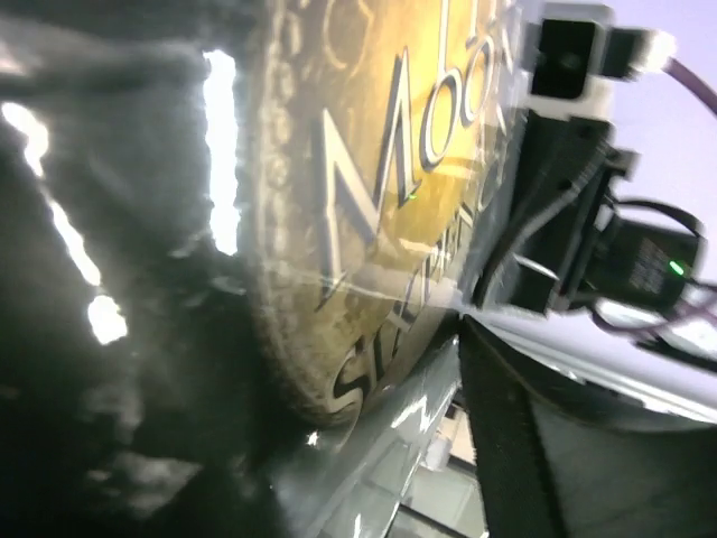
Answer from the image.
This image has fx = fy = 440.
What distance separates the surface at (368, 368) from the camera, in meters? Roughly 0.094 m
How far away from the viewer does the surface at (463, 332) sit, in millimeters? Roughly 140 mm
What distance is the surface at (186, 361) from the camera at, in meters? Roughly 0.054 m
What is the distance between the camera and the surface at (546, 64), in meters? Roughly 0.232 m
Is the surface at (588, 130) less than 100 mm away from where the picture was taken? No
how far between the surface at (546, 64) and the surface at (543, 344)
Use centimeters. Roughly 66.6 cm
